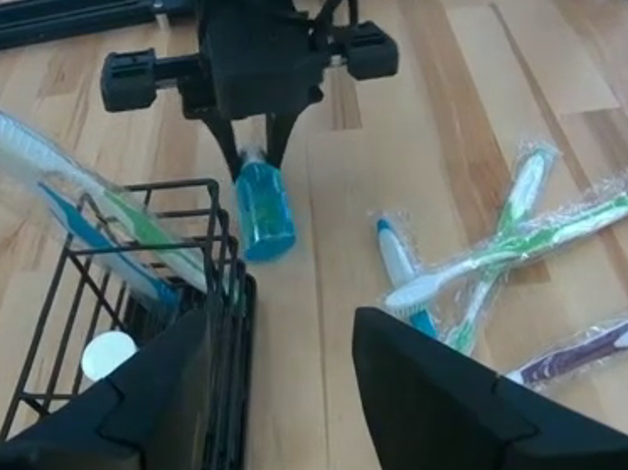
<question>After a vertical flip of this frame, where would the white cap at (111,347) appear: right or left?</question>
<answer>Left</answer>
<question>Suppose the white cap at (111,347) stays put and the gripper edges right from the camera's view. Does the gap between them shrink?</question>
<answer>No</answer>
